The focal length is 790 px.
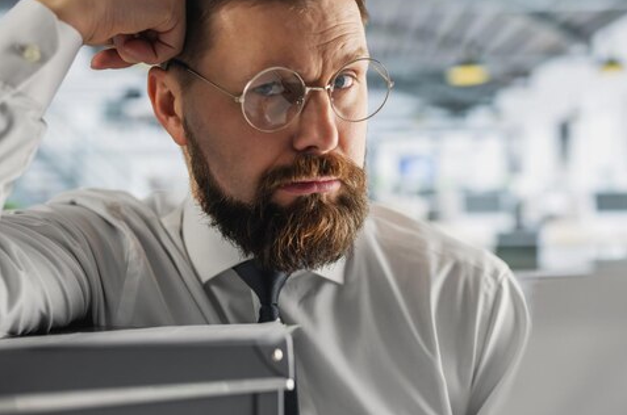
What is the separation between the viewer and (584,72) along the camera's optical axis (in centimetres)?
1644

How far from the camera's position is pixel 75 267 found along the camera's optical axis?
1.30 meters

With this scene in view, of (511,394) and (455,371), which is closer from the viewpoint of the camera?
(511,394)

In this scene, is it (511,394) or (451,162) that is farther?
(451,162)

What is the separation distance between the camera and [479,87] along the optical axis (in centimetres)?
2350

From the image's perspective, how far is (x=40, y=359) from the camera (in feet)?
2.00

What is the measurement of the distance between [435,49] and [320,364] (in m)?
16.2

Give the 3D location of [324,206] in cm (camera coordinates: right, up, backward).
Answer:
(2, 0, -128)

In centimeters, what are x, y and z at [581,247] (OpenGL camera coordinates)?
(262, -39, -764)

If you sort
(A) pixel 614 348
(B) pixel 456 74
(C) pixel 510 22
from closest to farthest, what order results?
1. (A) pixel 614 348
2. (B) pixel 456 74
3. (C) pixel 510 22

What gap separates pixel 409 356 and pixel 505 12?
12787 mm

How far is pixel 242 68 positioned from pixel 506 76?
21.0 m

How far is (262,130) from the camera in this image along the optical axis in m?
1.30

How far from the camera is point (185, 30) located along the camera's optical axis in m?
1.40

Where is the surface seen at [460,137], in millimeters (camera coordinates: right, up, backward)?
(5561, 2657, -29748)

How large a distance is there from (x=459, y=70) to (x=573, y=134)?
8469 millimetres

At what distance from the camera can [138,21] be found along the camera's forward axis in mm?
1265

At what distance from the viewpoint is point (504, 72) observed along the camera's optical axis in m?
20.6

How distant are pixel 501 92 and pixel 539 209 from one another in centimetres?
1431

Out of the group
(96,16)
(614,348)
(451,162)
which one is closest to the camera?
(614,348)

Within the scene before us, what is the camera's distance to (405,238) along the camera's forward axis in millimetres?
1541

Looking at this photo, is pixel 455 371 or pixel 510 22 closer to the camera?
pixel 455 371

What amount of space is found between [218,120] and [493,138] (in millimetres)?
27890
